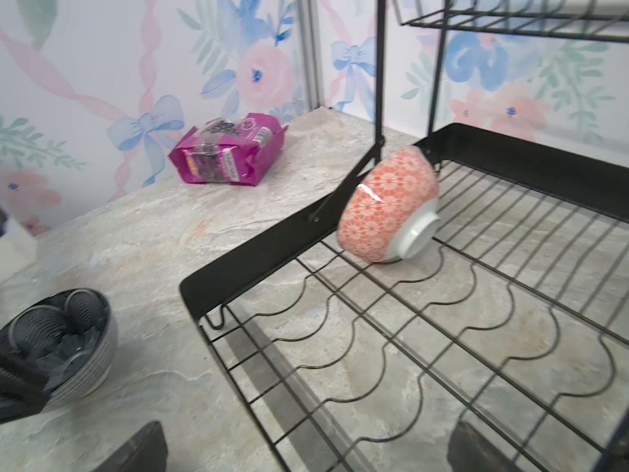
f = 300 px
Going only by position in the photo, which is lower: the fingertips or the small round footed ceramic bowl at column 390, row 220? The fingertips
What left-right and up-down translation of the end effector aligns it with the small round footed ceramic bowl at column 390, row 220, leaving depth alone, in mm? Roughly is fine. 69 millimeters right / 4 millimeters up
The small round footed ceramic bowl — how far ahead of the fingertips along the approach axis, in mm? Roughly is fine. Approx. 196 millimeters
